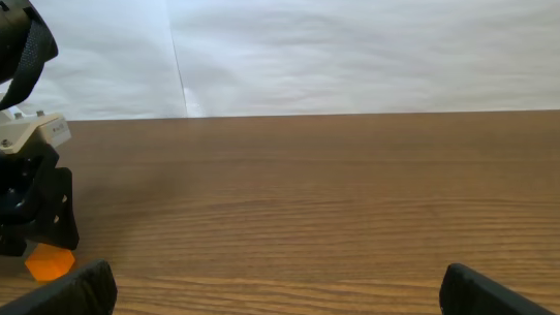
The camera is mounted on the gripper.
The along-axis distance from the fingertips to the orange cube at (49, 262) works out to seven inches.
For the fingers to line up with the orange cube at (49, 262), the hand should shift nine inches to the left.
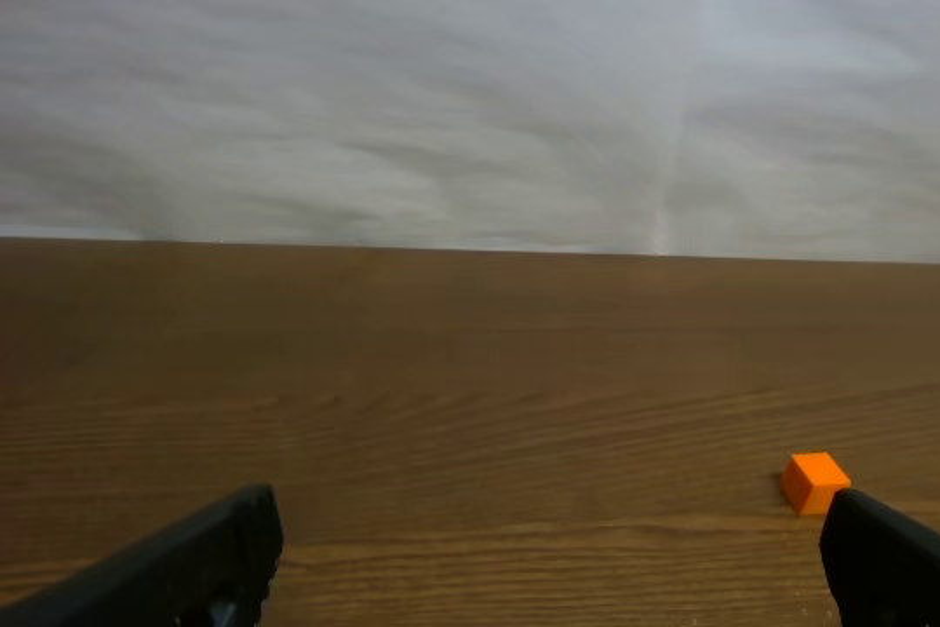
The along-axis distance from the fingertips to the orange cube at (813, 476) works out to eight inches.
For the fingers to line up with the orange cube at (813, 476), the hand should shift six inches to the right.
